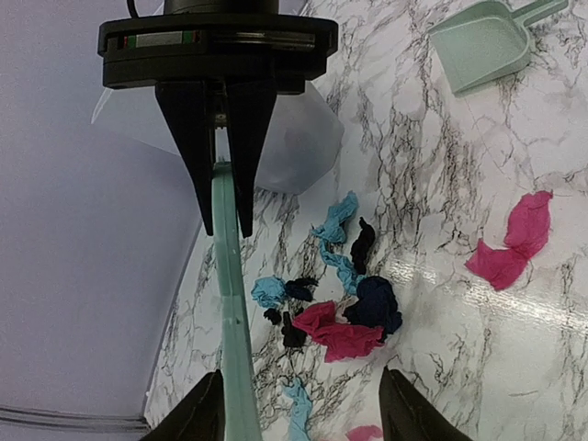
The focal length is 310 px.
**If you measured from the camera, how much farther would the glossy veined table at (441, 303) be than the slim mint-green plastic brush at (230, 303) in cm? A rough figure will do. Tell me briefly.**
Roughly 16 cm farther from the camera.

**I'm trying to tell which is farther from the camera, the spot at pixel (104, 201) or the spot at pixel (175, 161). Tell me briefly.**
The farther one is the spot at pixel (175, 161).

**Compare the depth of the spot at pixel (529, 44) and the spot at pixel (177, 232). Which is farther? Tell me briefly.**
Probably the spot at pixel (177, 232).

